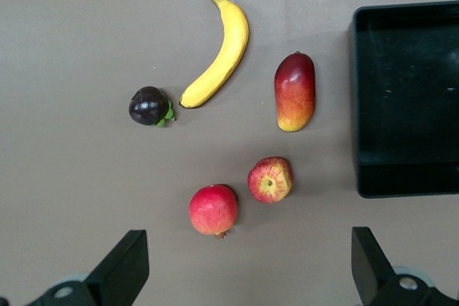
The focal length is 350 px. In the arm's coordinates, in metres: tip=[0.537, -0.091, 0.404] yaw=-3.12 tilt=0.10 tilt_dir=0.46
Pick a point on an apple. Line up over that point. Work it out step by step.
Apple: at (269, 177)
Going straight down, the gripper lands at: (289, 115)
Error right in the picture ≈ -0.030 m
Error up in the picture ≈ -0.094 m
Picture right, in the arm's axes = (cos(yaw), sin(yaw)) = (cos(-3.12), sin(-3.12)) = (-1.000, -0.022)
Picture up, in the arm's axes = (-sin(yaw), cos(yaw)) = (0.022, -1.000)
Move = error right · picture right + error up · picture up = -0.030 · (-1.000, -0.022) + (-0.094) · (0.022, -1.000) = (0.028, 0.095) m
New position = tip + move = (0.537, -0.091) + (0.028, 0.095) = (0.565, 0.004) m
Length of the move = √(0.028² + 0.095²) = 0.099 m
Lined up before moving (within 0.02 m)? 0.099 ≥ 0.02, so no
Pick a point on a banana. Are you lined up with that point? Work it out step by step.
Banana: at (209, 83)
Going straight down, the gripper lands at: (289, 115)
Error right in the picture ≈ -0.125 m
Error up in the picture ≈ 0.049 m
Picture right, in the arm's axes = (cos(yaw), sin(yaw)) = (cos(-3.12), sin(-3.12)) = (-1.000, -0.022)
Picture up, in the arm's axes = (-sin(yaw), cos(yaw)) = (0.022, -1.000)
Move = error right · picture right + error up · picture up = -0.125 · (-1.000, -0.022) + 0.049 · (0.022, -1.000) = (0.126, -0.046) m
New position = tip + move = (0.537, -0.091) + (0.126, -0.046) = (0.663, -0.137) m
Length of the move = √(0.126² + (-0.046)²) = 0.134 m
Lined up (within 0.02 m)? 0.134 ≥ 0.02, so no
